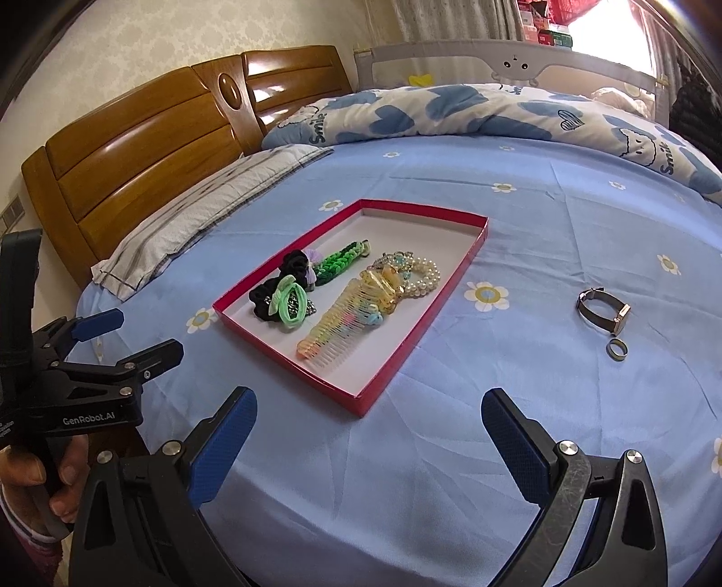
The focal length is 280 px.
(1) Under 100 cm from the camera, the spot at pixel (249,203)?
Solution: Yes
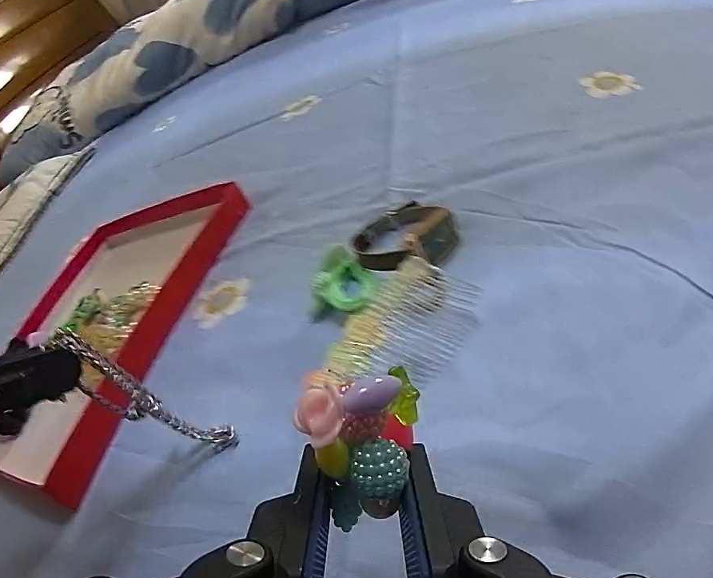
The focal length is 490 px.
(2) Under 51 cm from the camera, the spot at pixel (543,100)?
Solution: Yes
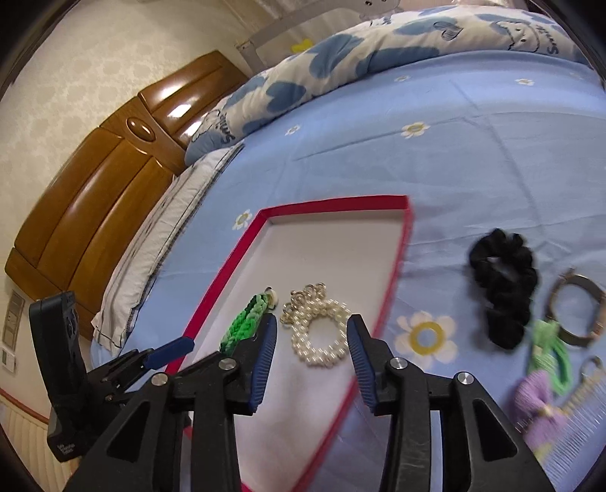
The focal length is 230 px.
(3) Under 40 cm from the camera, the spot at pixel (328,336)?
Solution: Yes
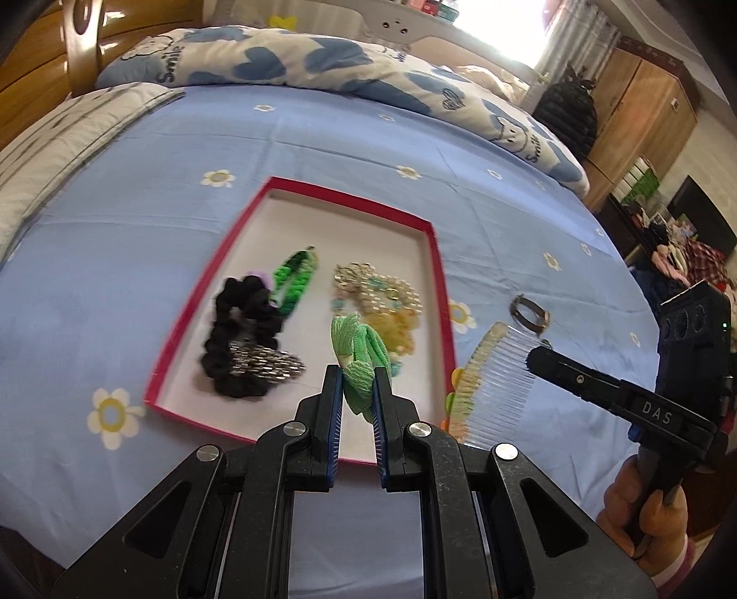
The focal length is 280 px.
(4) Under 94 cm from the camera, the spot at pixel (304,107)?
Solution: Yes
